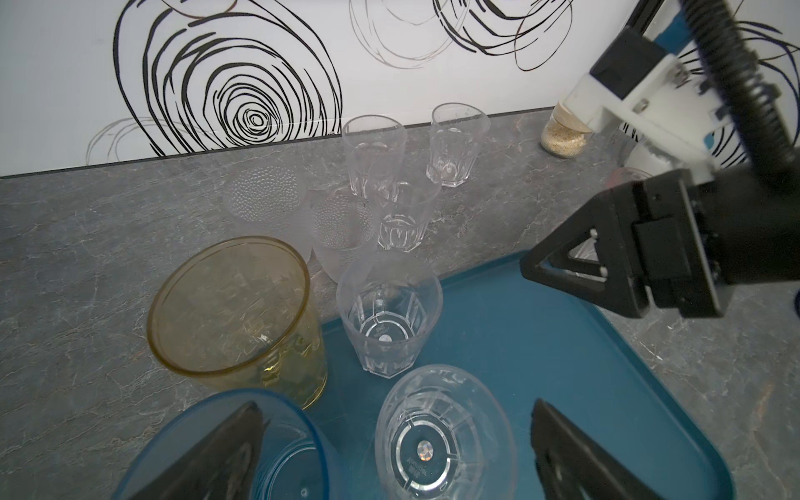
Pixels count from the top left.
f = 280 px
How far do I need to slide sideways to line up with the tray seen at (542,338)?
right: 6.4 inches
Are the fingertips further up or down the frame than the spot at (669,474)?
up
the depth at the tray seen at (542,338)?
12.1 inches
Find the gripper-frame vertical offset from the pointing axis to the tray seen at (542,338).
down: 5.0 inches
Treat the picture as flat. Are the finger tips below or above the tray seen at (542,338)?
below
